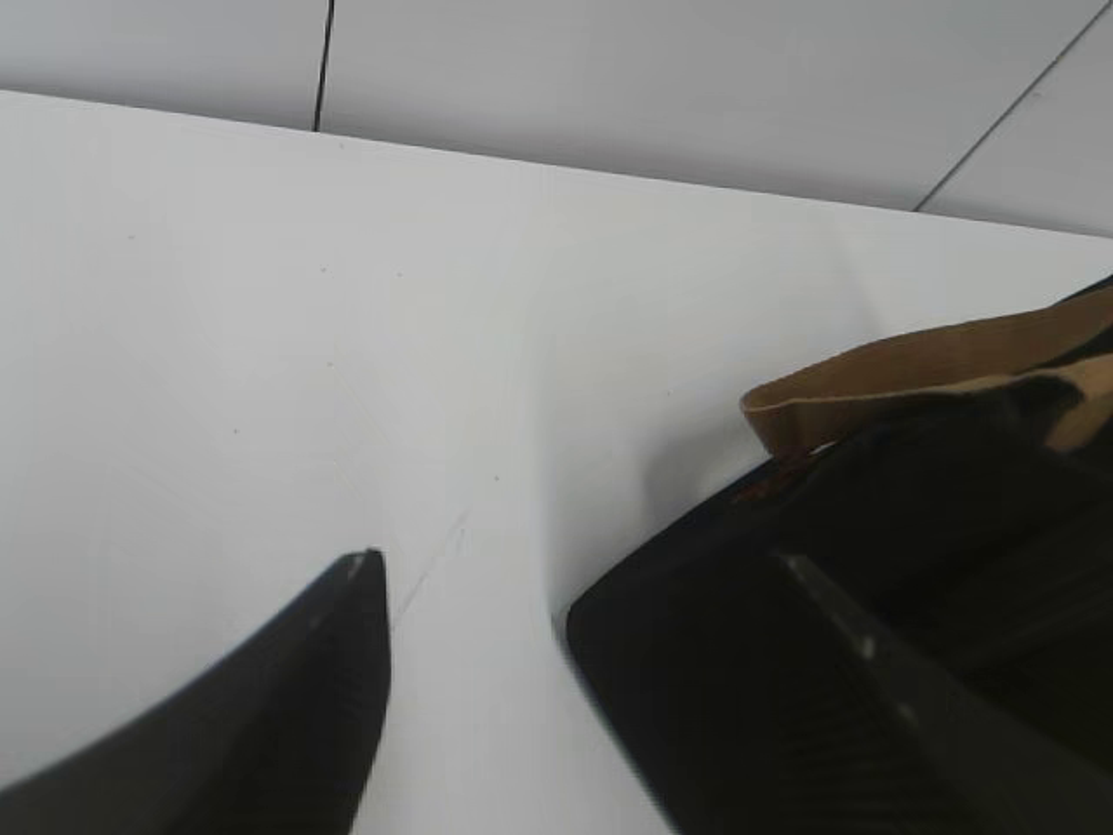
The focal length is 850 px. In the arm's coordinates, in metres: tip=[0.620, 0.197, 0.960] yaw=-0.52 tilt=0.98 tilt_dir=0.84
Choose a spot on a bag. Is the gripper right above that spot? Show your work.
Bag: pixel (974, 505)
Where the gripper would land: (384, 794)
Gap right in the picture ≈ 0.088 m
Gap up in the picture ≈ 0.037 m
Picture right, in the arm's axes = (cos(yaw), sin(yaw)) = (cos(-0.52), sin(-0.52)) = (0.868, -0.497)
Picture up, in the arm's axes = (-sin(yaw), cos(yaw)) = (0.497, 0.868)
Move = gap right × picture right + gap up × picture up = 0.088 × (0.868, -0.497) + 0.037 × (0.497, 0.868) = (0.095, -0.012) m
Target = tip + move = (0.620, 0.197) + (0.095, -0.012) = (0.715, 0.185) m
Length of the move = √(0.095² + (-0.012)²) = 0.096 m
Lined up (within 0.02 m)? 0.096 ≥ 0.02, so no
